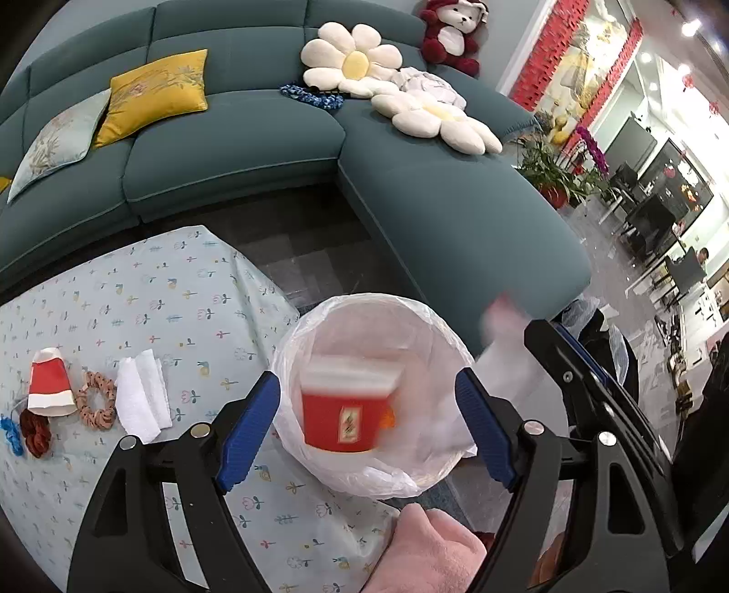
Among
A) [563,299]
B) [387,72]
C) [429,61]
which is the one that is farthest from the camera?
[429,61]

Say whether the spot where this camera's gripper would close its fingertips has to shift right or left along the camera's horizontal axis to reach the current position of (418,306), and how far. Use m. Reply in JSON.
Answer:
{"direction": "right", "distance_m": 0.071}

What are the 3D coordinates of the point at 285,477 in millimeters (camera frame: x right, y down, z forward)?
(-84, 190, 242)

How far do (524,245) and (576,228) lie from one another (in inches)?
89.33

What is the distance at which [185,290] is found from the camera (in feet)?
1.065

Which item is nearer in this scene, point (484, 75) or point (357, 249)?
point (357, 249)

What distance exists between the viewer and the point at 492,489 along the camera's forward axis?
0.707 meters

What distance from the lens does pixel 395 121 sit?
765mm

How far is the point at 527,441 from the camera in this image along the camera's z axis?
0.064m

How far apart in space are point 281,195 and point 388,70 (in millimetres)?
816

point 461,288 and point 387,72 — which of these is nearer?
point 461,288

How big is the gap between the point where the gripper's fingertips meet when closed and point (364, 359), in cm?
35.0

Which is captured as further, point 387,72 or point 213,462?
point 387,72

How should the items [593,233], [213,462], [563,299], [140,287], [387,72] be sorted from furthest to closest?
[593,233], [387,72], [563,299], [140,287], [213,462]

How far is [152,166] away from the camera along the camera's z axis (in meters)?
0.530

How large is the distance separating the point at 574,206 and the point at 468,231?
2.640 m

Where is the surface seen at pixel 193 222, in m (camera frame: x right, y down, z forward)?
(-0.648, -0.277, 0.888)

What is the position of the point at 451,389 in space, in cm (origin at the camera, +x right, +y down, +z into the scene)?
(12.1, 13.1, 36.8)

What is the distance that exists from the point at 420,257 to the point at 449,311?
0.134 metres

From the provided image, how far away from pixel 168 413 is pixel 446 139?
0.956 metres

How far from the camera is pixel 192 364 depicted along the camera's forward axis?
27.9cm

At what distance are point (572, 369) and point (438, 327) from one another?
27.1 cm

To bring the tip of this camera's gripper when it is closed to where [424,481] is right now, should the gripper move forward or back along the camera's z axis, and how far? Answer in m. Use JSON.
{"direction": "forward", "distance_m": 0.119}

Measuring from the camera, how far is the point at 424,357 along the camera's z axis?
0.412 meters

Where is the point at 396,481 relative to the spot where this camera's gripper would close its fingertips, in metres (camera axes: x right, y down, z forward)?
(0.032, 0.155, 0.111)

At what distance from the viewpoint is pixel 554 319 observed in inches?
30.12

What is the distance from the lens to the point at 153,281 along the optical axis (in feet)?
1.039
